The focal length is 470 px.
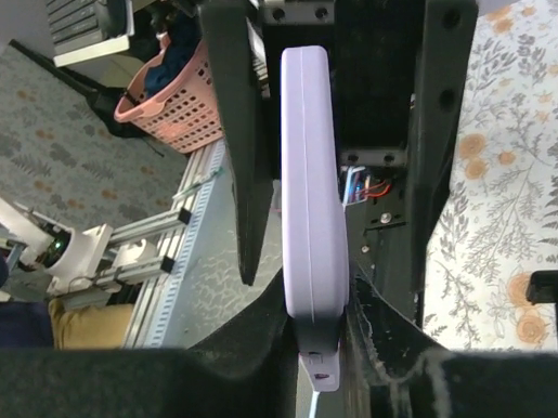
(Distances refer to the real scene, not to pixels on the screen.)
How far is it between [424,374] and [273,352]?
4.2 centimetres

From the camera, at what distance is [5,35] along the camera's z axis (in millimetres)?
2131

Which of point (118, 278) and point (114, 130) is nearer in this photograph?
point (118, 278)

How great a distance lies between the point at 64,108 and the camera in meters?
2.243

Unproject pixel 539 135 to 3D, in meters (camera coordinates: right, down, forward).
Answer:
(0.312, -0.088, 0.533)

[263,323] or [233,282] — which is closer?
[263,323]

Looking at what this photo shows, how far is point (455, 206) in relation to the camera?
1.846 feet

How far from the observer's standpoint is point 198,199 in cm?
97.5

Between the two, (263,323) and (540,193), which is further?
(540,193)

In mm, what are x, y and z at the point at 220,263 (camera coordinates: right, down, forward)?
(-98, 94, 816)

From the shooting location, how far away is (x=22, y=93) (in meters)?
2.119

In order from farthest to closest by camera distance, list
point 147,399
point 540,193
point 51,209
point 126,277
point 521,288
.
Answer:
point 51,209 > point 126,277 > point 540,193 > point 521,288 > point 147,399

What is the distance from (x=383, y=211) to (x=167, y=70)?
1.800 feet

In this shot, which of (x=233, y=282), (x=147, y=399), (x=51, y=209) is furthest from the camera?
(x=51, y=209)

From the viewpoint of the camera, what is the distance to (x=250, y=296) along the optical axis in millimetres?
721

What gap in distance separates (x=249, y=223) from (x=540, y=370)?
0.179 meters

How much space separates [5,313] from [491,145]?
3.417ft

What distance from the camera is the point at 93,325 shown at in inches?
41.77

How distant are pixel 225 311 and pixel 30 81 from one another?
1888mm

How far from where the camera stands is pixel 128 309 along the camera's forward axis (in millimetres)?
998

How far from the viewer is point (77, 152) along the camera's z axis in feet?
7.303

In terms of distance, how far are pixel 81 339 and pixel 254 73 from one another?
1.016 meters

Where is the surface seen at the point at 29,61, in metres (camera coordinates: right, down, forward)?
(-1.104, -0.660, 2.192)
